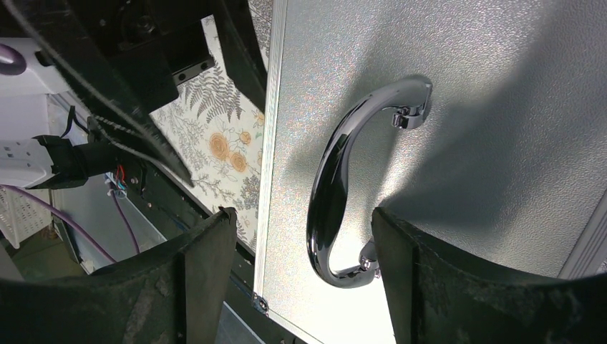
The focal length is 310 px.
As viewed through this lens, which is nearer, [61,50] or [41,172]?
[61,50]

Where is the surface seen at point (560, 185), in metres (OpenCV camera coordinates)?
(0.092, 0.004, 0.110)

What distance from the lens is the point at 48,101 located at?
74.1 cm

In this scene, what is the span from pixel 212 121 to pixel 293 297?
0.310m

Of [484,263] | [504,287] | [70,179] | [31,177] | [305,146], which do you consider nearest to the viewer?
[504,287]

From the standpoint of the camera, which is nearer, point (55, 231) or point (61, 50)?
point (61, 50)

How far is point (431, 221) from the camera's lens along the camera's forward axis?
137mm

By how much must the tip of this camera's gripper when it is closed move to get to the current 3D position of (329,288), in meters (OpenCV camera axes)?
(0.014, 0.048, 0.032)

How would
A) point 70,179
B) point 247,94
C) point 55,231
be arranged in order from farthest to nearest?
point 55,231 > point 70,179 > point 247,94

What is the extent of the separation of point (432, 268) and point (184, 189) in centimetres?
50.2

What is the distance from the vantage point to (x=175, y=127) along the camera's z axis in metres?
0.487

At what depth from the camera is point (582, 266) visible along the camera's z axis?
11.2cm

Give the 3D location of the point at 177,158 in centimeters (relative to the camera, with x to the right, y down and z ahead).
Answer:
(-7.8, -1.1, 18.6)

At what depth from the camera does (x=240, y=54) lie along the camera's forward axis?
212 millimetres

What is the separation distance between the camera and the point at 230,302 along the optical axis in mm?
529

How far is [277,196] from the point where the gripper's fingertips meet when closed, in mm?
38

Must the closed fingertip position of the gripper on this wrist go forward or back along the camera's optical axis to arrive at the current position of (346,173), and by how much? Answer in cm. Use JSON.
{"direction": "back", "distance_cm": 3.2}

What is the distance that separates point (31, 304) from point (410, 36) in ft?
0.448

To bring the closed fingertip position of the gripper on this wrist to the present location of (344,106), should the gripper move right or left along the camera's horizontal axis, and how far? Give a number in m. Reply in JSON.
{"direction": "right", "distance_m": 0.019}

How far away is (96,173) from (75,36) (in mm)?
517

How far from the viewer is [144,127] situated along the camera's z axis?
0.176 m

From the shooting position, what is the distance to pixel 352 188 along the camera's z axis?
0.508ft

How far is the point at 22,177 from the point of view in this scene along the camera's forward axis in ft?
1.480

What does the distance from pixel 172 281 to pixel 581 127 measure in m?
0.136

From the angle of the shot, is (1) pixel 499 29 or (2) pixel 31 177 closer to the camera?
(1) pixel 499 29

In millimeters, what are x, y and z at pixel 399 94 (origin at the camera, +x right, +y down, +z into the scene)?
(35, -30, 116)

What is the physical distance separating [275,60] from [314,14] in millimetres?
30
